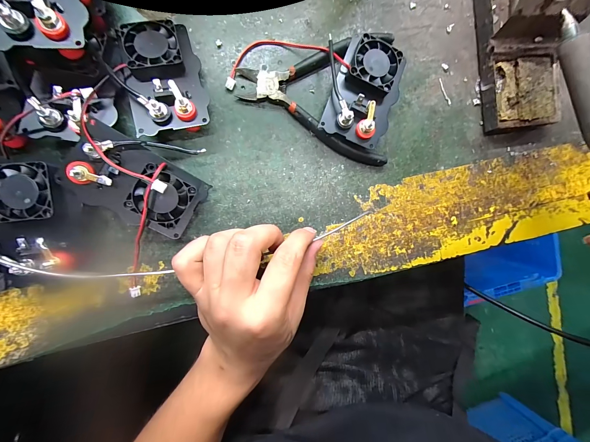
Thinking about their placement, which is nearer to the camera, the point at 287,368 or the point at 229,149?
the point at 229,149

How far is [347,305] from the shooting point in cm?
33.9

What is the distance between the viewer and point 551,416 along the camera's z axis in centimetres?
114.5

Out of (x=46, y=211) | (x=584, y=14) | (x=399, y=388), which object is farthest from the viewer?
(x=399, y=388)

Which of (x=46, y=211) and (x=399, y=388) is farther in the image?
(x=399, y=388)

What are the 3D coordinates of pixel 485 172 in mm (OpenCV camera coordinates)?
(199, -51, 268)

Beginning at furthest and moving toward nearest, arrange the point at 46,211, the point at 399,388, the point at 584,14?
the point at 399,388 > the point at 584,14 > the point at 46,211

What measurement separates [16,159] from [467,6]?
16.45 inches

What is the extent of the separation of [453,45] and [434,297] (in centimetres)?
33.0

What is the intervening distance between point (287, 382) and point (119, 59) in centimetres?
35.5

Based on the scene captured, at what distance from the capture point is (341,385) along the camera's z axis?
310mm

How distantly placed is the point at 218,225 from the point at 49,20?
6.61 inches

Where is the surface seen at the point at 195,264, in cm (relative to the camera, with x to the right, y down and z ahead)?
(-7.1, 3.1, 18.4)

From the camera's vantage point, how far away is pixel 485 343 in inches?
44.53

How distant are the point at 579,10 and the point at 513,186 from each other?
0.15 m

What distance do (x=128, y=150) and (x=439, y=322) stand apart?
44.5cm

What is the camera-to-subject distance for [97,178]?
0.18 metres

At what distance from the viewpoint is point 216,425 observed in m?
0.22

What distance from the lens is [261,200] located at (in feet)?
0.77

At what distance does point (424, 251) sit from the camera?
261 mm

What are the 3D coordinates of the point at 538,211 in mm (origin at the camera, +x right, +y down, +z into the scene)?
(264, -11, 279)

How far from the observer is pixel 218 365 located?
8.45 inches

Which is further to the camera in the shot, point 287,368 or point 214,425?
point 287,368
